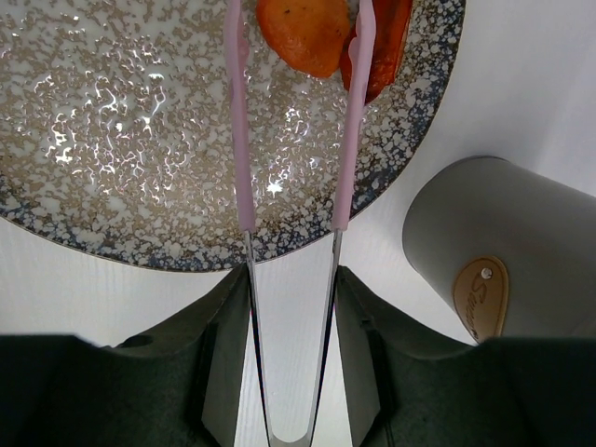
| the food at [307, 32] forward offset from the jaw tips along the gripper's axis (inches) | 3.6 |
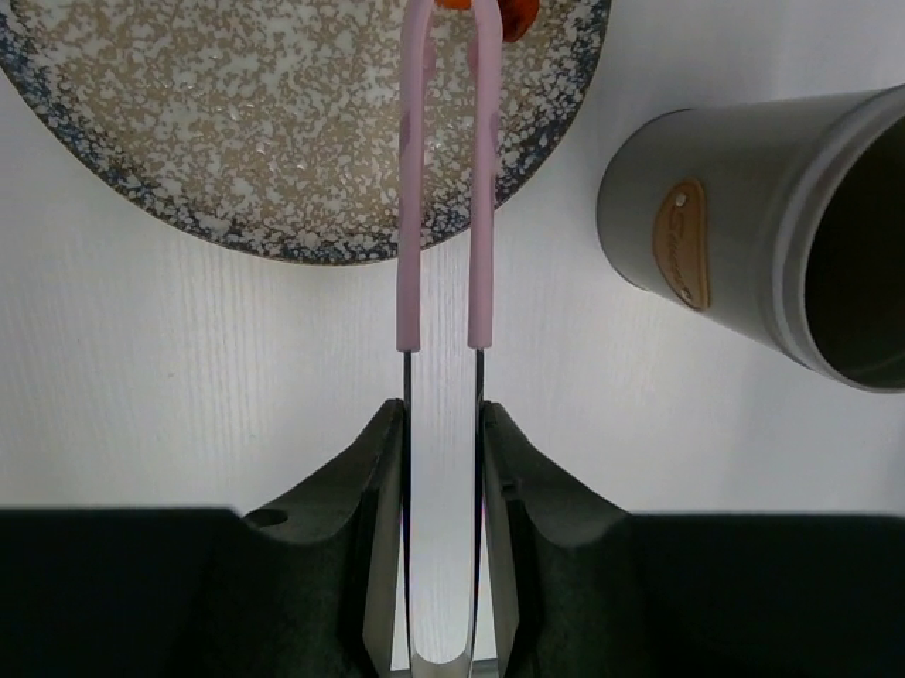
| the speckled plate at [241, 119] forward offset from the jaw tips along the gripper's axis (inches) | 6.6 |
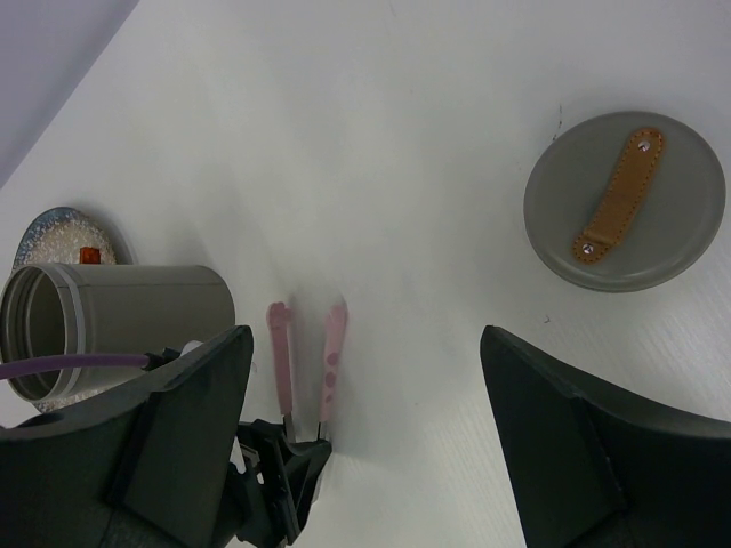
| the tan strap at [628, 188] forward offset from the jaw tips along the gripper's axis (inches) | 4.7 |
